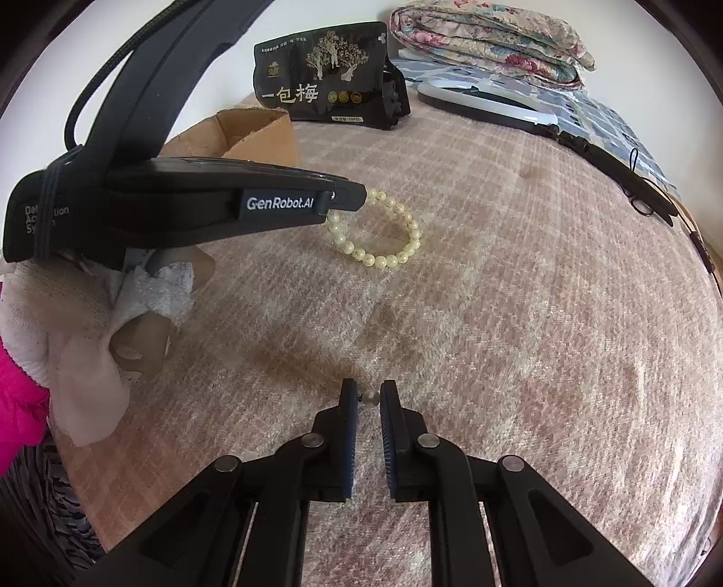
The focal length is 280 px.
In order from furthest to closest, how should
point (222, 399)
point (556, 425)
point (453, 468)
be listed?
point (222, 399)
point (556, 425)
point (453, 468)

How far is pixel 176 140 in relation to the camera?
240 millimetres

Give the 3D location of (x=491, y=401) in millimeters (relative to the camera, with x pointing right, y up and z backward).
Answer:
(65, -44, -126)

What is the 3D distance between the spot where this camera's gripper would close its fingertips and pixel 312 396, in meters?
0.03

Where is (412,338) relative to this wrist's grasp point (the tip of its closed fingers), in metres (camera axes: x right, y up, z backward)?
(0.025, 0.023, -0.019)

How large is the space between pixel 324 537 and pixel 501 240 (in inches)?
8.39

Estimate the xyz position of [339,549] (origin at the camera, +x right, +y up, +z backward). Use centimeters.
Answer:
(-1.2, -11.2, -9.7)

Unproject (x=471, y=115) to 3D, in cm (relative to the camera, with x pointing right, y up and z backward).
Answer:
(15.4, 28.2, -30.0)

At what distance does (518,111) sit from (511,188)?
20.1 cm

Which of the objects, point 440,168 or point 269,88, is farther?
point 269,88

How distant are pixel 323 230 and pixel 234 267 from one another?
7.1 centimetres

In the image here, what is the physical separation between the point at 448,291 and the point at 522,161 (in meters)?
0.21

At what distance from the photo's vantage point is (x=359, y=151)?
0.845 feet

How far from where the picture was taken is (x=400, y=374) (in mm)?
139

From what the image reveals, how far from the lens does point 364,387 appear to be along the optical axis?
0.451ft

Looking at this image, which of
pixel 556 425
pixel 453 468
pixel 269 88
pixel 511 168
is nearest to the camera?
pixel 453 468

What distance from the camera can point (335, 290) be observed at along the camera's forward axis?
16.8cm

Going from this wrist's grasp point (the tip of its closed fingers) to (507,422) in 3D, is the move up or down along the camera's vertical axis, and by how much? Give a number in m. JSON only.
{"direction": "down", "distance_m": 0.018}

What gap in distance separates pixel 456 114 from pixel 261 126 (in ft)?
0.89

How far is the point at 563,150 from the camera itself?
0.26m

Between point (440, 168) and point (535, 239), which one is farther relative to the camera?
point (440, 168)

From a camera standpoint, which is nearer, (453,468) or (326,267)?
(453,468)

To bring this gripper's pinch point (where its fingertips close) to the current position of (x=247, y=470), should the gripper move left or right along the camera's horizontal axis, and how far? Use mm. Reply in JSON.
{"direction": "left", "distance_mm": 34}

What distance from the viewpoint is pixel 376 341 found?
0.15 m

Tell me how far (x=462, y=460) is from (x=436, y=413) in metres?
0.06

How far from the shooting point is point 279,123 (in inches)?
7.59

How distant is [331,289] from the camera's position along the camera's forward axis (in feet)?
0.55
